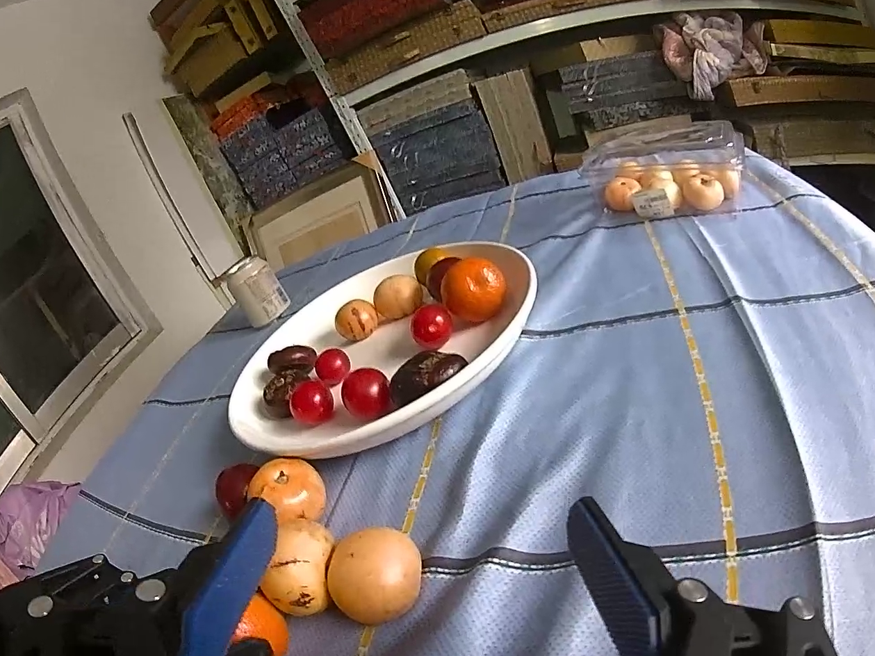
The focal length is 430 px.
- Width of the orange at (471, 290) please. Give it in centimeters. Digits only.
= 4.5
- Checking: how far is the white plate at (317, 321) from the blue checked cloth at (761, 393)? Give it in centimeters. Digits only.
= 37.3
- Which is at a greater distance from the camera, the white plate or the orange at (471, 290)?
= white plate
